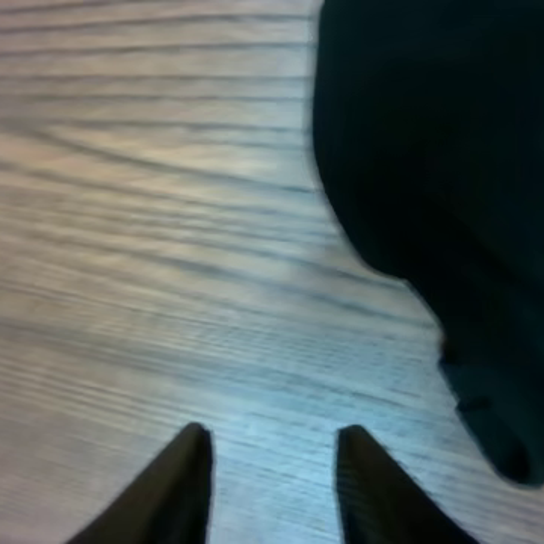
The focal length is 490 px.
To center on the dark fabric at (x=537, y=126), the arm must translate right.
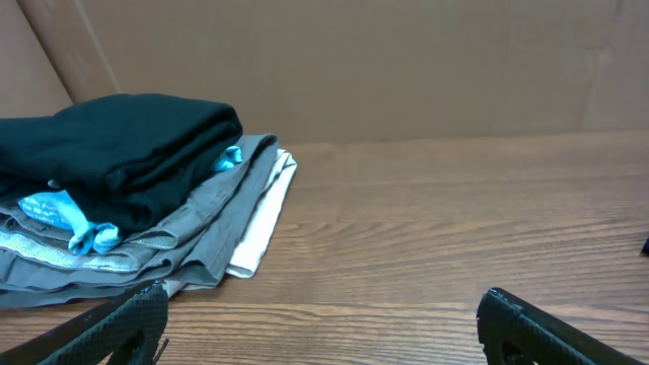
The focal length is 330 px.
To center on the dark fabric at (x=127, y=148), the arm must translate left.
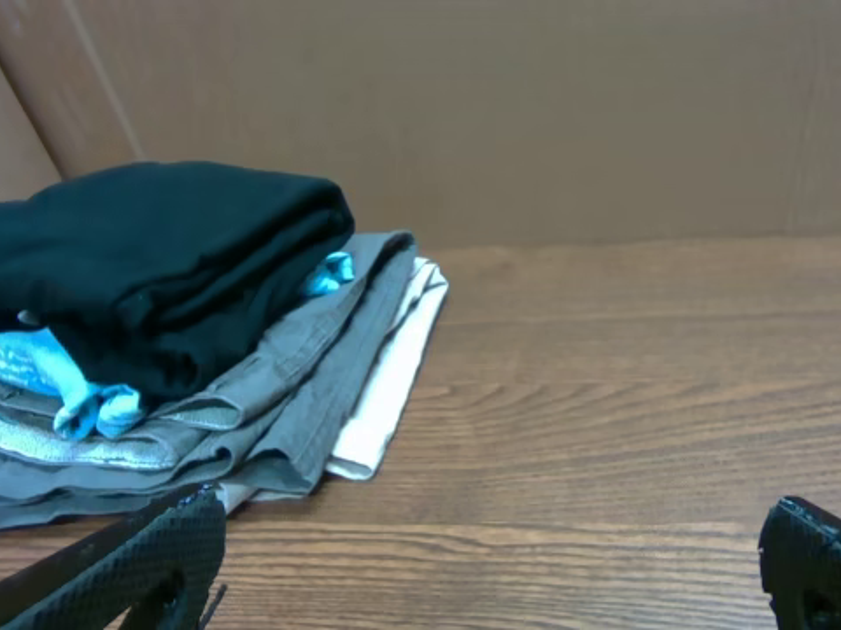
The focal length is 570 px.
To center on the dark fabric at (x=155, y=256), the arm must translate left.
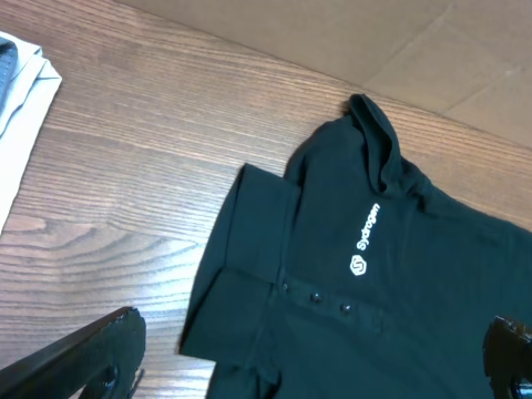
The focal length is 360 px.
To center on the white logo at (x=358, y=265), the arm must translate right.
